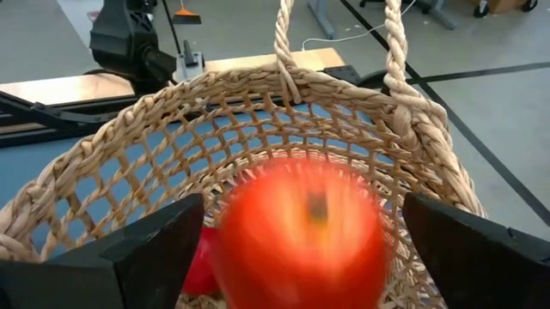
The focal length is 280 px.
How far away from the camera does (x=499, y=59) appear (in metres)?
2.146

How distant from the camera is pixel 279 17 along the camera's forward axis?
8.84 inches

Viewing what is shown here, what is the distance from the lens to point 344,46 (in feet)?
7.413

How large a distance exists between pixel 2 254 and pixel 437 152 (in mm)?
238

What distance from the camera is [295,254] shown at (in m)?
0.104

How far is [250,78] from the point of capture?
0.783ft

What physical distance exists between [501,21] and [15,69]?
4092 mm

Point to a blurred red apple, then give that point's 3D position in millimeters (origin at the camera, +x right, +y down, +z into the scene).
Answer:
(305,236), at (11, 31, 108)

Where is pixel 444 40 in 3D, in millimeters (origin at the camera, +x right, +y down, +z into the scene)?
(1421, -971, 2318)

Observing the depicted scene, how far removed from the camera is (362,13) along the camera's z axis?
2.660 meters

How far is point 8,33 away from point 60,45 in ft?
1.818

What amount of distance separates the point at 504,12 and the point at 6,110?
368.0 centimetres

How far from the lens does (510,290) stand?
0.063 metres

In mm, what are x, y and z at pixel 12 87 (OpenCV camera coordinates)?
(-519, -135, 541)

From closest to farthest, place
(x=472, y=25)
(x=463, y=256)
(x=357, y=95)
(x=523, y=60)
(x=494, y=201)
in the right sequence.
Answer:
(x=463, y=256)
(x=357, y=95)
(x=494, y=201)
(x=523, y=60)
(x=472, y=25)

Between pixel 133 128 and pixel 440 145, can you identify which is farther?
pixel 133 128

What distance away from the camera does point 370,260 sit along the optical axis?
0.359 feet

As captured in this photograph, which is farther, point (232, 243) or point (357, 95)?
point (357, 95)
